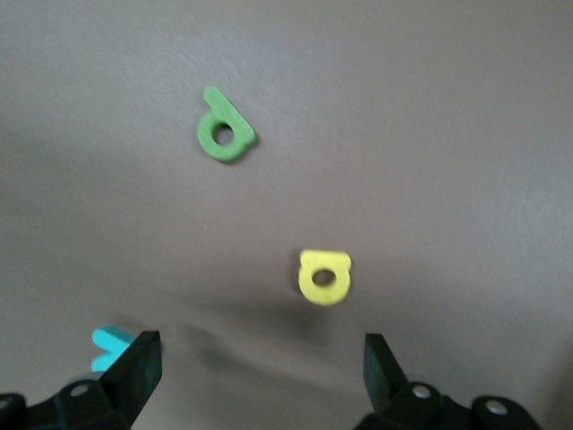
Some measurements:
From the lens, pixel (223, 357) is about 18 cm away.
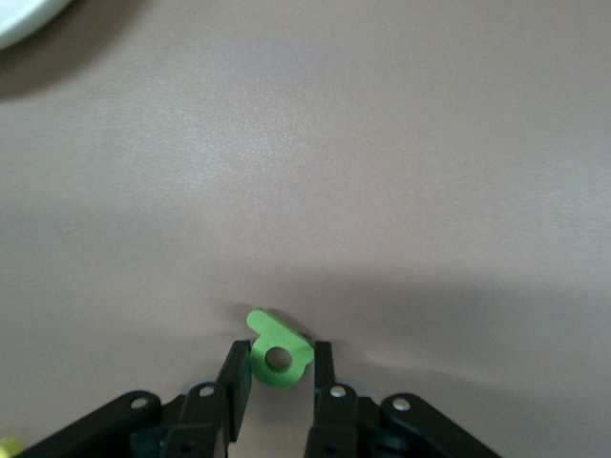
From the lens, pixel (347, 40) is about 16 cm away.
